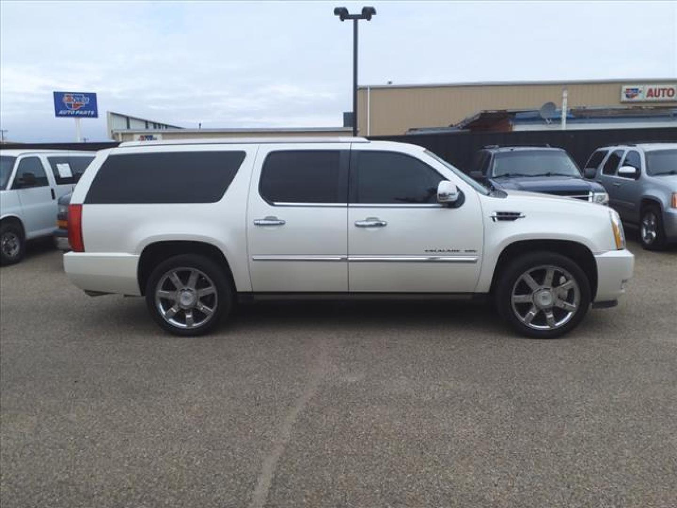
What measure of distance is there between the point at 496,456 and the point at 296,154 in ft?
10.7

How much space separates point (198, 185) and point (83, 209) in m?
1.09

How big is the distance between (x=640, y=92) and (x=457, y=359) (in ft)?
107

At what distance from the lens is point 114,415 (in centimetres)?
399

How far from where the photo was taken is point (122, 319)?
645 cm

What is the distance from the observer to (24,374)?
190 inches

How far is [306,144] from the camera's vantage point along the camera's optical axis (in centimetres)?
564

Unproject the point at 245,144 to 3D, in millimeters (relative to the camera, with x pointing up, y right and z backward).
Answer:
(1022, -872, -5684)

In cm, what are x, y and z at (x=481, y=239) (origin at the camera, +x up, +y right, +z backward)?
(13, 125, -531)

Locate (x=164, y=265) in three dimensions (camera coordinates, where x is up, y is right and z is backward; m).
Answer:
(-0.11, -1.57, -5.51)

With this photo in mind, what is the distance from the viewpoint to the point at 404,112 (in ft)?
104

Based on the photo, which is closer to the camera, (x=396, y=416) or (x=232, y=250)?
(x=396, y=416)

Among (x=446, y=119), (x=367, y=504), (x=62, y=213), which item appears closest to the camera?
(x=367, y=504)

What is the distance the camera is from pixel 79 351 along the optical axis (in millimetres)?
5371

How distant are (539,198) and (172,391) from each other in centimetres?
352

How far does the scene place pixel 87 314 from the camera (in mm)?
6664

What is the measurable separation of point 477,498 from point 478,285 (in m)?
2.71

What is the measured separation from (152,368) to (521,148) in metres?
8.18

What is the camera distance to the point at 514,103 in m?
31.6

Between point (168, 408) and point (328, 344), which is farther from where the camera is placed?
point (328, 344)

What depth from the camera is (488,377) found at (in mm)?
4480

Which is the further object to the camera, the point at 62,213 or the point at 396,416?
the point at 62,213

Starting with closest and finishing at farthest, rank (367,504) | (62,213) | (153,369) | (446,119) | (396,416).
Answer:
(367,504) → (396,416) → (153,369) → (62,213) → (446,119)
